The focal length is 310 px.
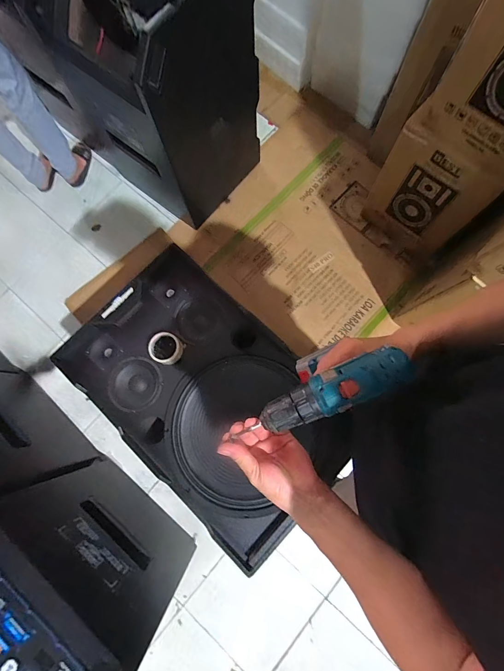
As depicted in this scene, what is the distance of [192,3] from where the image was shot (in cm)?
81.5

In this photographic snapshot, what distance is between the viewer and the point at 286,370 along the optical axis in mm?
923

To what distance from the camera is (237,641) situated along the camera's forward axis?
1219 mm

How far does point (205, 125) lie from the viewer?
1156mm

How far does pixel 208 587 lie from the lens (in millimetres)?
1249

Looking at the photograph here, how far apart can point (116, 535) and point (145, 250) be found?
1.152 m

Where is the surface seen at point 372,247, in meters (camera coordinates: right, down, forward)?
(0.598, -0.436, 1.544)

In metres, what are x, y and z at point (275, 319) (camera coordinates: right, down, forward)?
(0.110, -0.077, 1.471)

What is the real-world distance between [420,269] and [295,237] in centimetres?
62.1

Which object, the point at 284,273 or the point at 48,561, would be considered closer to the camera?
the point at 48,561

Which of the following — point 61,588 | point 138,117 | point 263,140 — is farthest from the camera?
point 263,140

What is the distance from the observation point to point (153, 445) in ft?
2.923

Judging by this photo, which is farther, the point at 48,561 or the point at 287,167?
the point at 287,167

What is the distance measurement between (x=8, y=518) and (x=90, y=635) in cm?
33.1

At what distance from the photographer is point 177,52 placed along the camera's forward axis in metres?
0.901

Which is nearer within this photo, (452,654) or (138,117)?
(452,654)

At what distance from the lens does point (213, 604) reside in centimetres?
124.6

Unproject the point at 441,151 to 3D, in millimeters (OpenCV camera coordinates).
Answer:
(633, -616, 1044)

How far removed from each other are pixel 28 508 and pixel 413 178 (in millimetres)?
1652

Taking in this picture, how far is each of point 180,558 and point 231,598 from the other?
0.341 meters

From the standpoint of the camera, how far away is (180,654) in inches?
47.61

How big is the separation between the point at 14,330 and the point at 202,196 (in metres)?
1.143

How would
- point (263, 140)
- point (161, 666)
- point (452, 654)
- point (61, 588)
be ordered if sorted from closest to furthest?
point (452, 654), point (61, 588), point (161, 666), point (263, 140)
